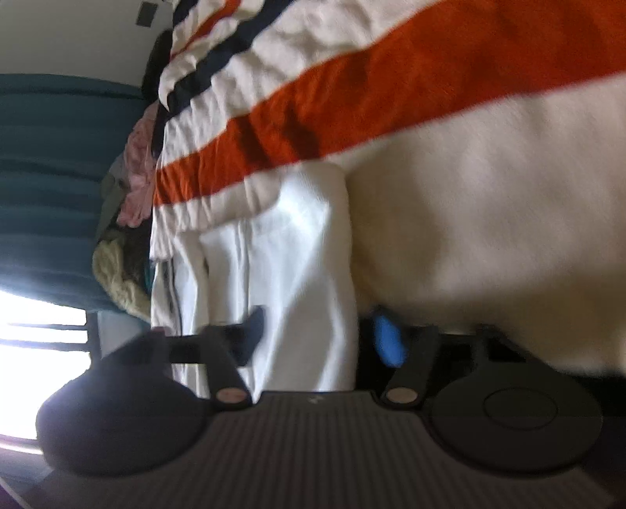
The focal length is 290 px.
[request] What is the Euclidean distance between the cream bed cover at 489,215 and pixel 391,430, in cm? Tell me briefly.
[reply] The Euclidean distance from the cream bed cover at 489,215 to pixel 391,430 measures 9.8cm.
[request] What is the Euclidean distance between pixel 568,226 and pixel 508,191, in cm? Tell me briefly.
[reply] The Euclidean distance from pixel 568,226 to pixel 508,191 measures 3.0cm.
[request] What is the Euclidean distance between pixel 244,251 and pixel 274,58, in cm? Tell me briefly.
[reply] The Euclidean distance from pixel 244,251 to pixel 274,58 measures 19.9cm.
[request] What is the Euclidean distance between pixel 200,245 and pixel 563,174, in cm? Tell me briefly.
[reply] The Euclidean distance from pixel 200,245 to pixel 563,174 measures 33.3cm.
